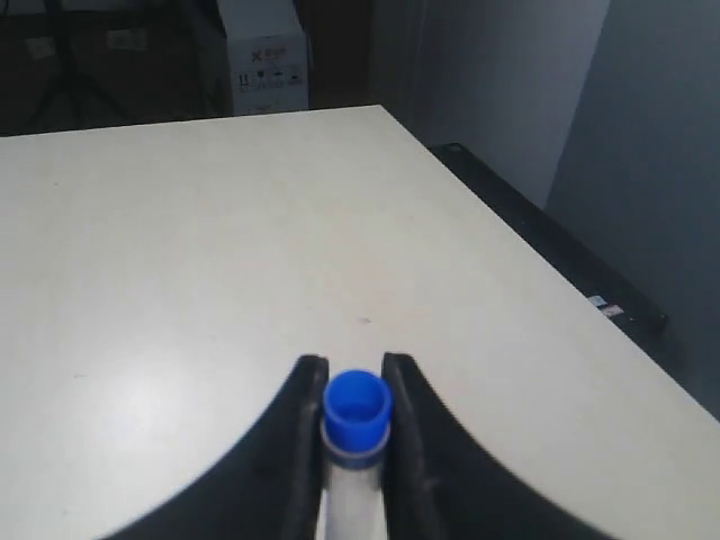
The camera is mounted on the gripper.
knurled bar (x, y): knurled bar not visible
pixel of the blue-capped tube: x=357, y=411
